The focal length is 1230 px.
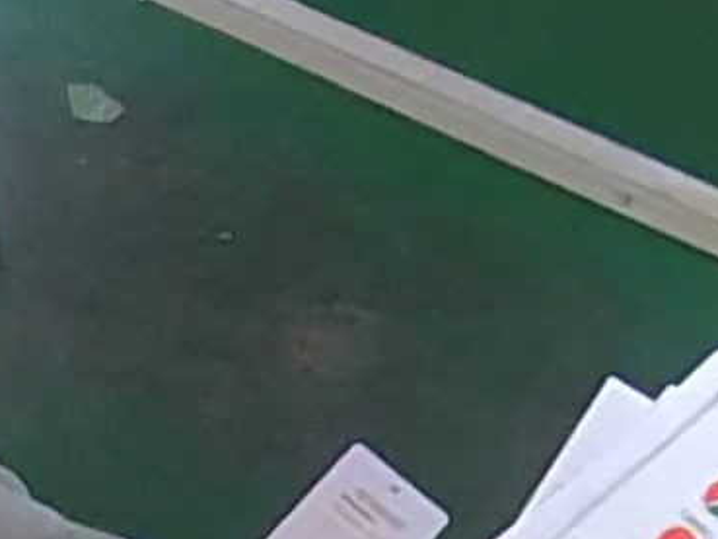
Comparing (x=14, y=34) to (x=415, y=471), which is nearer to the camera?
(x=415, y=471)

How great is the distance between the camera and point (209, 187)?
59.5cm

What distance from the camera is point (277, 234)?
59.0cm

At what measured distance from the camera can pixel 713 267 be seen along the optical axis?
24.11 inches

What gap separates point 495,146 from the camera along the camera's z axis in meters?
0.627

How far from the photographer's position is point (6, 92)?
1.973 ft

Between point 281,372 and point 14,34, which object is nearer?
point 281,372

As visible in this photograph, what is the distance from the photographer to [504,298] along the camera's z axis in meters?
0.595

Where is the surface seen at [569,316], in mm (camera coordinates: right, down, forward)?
(93, 21, 594)

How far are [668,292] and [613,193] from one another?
0.173 ft

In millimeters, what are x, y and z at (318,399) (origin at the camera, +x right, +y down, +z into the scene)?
(-19, 58, 556)

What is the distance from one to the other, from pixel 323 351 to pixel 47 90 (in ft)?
0.638

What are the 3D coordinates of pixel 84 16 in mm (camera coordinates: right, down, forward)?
(-145, -134, 635)

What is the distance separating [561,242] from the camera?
0.609 m

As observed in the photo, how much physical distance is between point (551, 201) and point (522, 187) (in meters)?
0.015

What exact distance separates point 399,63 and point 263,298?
148 millimetres

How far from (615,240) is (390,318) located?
114 millimetres

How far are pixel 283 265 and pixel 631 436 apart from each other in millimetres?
169

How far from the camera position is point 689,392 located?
586 mm

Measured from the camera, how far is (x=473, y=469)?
55.0 cm
